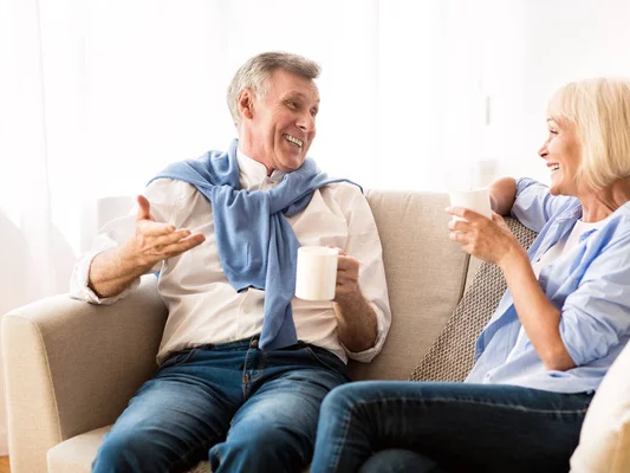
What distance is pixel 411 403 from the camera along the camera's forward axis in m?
1.51

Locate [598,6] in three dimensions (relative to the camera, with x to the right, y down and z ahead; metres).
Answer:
(1.37, -1.11, 4.00)

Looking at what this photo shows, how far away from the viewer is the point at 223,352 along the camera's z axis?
1986mm

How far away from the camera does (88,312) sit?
196 cm

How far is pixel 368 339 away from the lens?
6.81 ft

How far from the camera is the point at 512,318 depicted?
1.85 metres

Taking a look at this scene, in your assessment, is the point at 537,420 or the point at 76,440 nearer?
the point at 537,420

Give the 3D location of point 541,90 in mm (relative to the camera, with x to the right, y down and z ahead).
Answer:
(1144, -736, 4168)

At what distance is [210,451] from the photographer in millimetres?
1687

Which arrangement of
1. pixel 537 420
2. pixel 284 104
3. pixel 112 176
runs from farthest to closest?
pixel 112 176 → pixel 284 104 → pixel 537 420

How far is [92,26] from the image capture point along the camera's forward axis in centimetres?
260

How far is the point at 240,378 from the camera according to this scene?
1944mm

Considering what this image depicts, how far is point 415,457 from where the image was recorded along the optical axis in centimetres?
148

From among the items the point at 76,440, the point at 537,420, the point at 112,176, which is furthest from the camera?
the point at 112,176

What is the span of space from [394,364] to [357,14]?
5.91ft

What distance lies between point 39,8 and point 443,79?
197cm

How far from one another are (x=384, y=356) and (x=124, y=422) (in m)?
0.74

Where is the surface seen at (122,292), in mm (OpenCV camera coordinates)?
(-475, 138, 2030)

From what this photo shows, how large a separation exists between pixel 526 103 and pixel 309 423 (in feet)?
9.45

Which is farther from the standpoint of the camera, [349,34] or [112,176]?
[349,34]

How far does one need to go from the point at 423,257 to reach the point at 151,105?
3.76 ft

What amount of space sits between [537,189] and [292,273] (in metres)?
0.67

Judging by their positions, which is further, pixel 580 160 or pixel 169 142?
pixel 169 142
